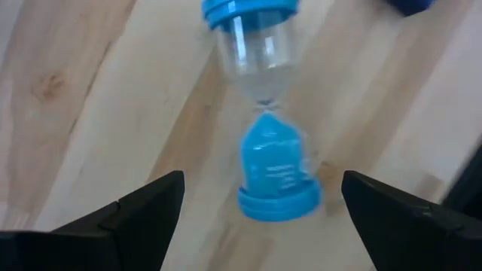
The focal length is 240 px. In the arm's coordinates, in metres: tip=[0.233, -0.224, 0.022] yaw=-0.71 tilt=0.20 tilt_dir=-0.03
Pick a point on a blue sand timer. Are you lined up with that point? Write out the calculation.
Blue sand timer: pixel (270, 143)
Where the gripper would land: (265, 180)
Offset right in the image ≈ 0.001 m
Offset up in the image ≈ 0.018 m
Image right, in the arm's axes = (cos(yaw), sin(yaw)) = (cos(-0.71), sin(-0.71)) = (0.758, -0.652)
Image up, in the arm's axes = (-sin(yaw), cos(yaw)) = (0.652, 0.758)
Move = offset right · image right + offset up · image up = 0.001 · (0.758, -0.652) + 0.018 · (0.652, 0.758) = (0.012, 0.013) m
New position = tip + move = (0.233, -0.224) + (0.012, 0.013) = (0.245, -0.211) m
Length of the move = √(0.012² + 0.013²) = 0.018 m
Lined up (within 0.02 m)? 0.018 < 0.02, so yes
